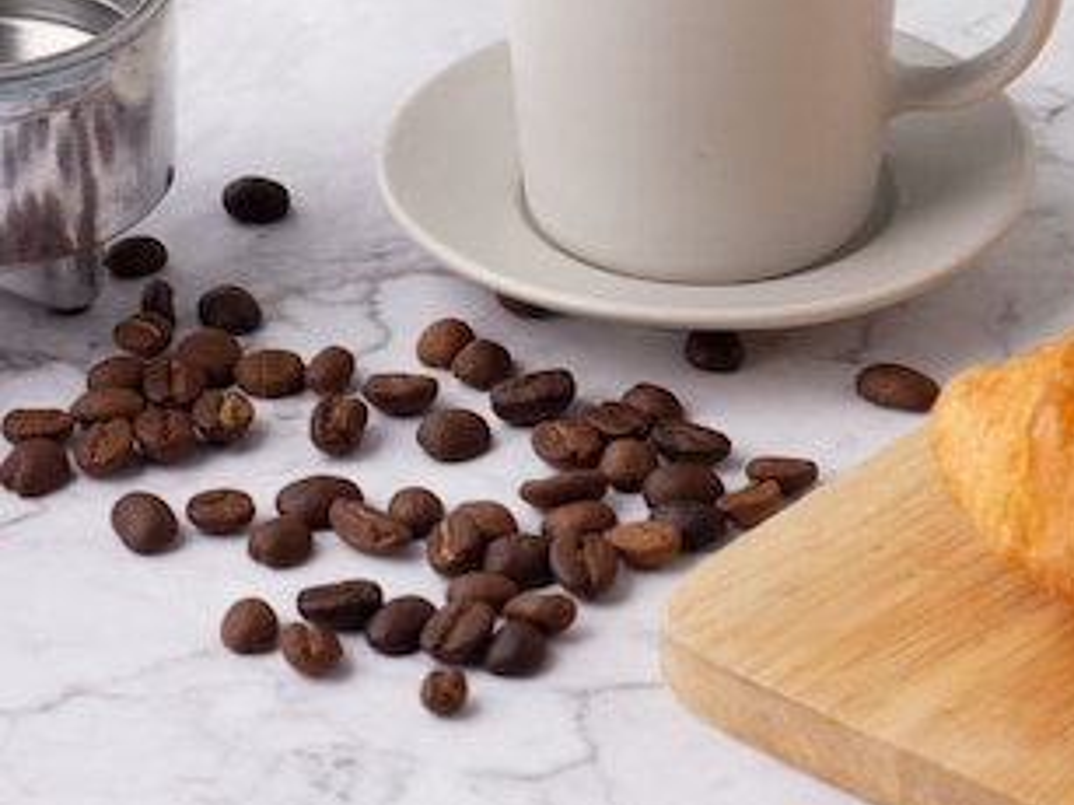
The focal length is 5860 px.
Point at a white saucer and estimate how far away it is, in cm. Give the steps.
Pixel: (519, 264)
Edge pixels: (386, 201), (1009, 222)
Apparent span = √((1009 - 386)² + (222 - 201)²) = 623 px
Actual span ≈ 11.2 cm
Depth = focal length · actual span / apparent span = 5860 · 11.2 / 623 = 105.3 cm
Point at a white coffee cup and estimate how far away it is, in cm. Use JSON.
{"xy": [725, 12], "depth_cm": 100.9}
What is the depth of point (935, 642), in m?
0.933
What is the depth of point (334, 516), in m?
0.991
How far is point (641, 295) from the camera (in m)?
1.022
